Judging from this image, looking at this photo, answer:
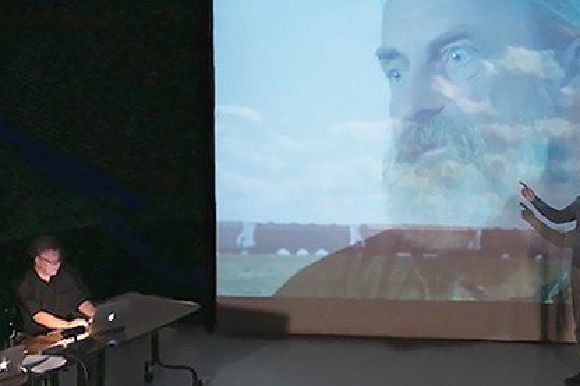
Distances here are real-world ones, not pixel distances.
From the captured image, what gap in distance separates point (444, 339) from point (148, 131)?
2511 millimetres

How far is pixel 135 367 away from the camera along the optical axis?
19.9 ft

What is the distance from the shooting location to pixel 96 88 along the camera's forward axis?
6680 mm

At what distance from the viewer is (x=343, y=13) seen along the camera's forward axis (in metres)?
6.73

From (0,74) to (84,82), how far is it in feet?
1.79

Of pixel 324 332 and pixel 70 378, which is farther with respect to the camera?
pixel 324 332

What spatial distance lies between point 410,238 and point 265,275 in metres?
1.05

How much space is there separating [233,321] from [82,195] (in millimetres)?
1371

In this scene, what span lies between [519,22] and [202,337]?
3045mm

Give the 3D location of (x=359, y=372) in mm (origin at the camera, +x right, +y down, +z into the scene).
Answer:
(429, 1119, 6069)

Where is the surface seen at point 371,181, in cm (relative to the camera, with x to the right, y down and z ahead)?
(56, -8, 680)

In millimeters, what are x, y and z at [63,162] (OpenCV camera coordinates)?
(-1541, -208, 6678)

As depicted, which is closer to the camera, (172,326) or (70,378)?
(70,378)

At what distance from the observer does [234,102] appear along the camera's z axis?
681cm

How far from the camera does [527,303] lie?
22.1 ft

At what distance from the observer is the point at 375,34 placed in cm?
673

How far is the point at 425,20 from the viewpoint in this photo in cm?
669

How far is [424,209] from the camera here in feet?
22.2

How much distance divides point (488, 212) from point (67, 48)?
306 cm

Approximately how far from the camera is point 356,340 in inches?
268
